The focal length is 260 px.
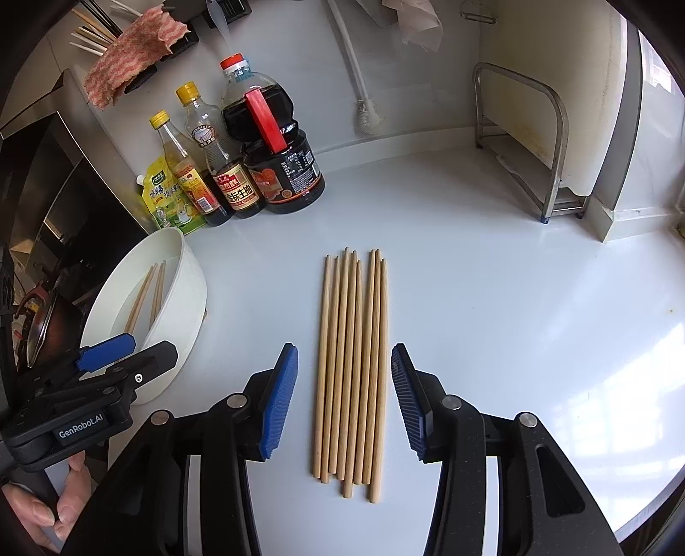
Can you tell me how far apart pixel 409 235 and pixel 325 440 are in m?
0.239

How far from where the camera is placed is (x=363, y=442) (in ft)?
0.612

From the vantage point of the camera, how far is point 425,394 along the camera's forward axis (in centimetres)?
8.2

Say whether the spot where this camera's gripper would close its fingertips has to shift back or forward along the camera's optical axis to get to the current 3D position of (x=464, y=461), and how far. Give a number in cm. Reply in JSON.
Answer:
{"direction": "back", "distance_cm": 7.7}

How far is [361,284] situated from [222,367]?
18.2 cm

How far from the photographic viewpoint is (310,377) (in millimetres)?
236

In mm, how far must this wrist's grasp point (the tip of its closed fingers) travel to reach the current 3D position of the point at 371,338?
113

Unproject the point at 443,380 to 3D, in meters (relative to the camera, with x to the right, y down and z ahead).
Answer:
(0.083, 0.074, 0.201)

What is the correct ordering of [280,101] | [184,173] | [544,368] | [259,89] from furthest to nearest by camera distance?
1. [184,173]
2. [280,101]
3. [259,89]
4. [544,368]

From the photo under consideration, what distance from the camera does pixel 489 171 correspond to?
33.5cm

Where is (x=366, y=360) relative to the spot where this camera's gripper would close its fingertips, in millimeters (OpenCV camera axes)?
(19, 24, 98)

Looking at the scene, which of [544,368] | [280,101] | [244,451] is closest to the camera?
[244,451]

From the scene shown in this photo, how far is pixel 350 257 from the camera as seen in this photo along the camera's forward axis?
0.303m

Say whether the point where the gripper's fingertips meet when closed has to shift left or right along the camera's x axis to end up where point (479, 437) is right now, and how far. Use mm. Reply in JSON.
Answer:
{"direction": "right", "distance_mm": 37}

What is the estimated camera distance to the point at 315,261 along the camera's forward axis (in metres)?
0.320

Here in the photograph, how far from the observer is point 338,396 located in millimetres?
215

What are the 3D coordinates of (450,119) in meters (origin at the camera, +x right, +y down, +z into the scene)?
(0.182, -0.296, 0.355)

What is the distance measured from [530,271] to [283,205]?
1.138 ft

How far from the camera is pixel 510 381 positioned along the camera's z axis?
0.181 metres

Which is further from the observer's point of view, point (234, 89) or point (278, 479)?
point (234, 89)

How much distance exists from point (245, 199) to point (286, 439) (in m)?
0.362

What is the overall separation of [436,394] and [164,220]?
59.0 centimetres

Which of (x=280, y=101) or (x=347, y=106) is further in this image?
(x=347, y=106)

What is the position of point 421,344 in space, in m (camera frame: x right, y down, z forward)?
(0.069, 0.047, 0.225)

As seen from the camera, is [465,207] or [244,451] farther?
[465,207]

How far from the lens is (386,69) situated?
292 mm

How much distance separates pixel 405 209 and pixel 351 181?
0.403ft
